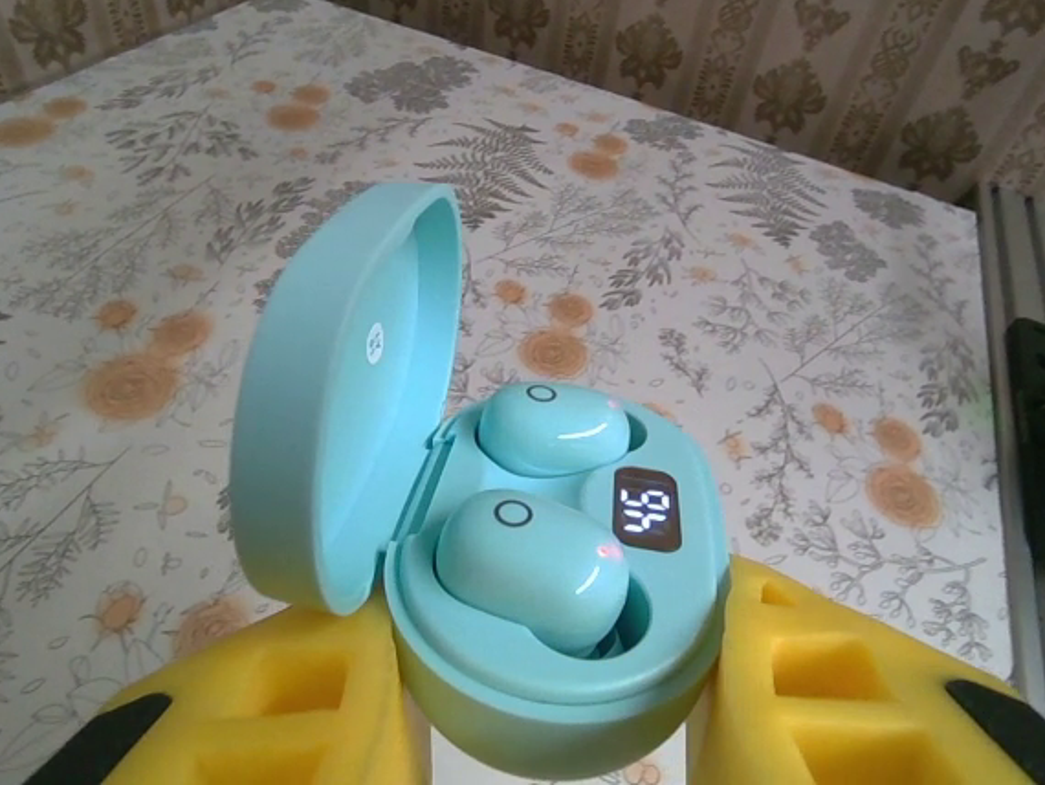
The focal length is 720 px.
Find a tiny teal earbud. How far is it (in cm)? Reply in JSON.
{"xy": [521, 556], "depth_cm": 7.3}
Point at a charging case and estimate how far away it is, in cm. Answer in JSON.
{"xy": [349, 472], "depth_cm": 8.4}
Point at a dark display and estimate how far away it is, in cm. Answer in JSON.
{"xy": [648, 519], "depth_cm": 8.8}
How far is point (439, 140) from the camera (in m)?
0.563
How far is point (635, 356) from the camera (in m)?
0.421
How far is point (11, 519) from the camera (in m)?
0.296
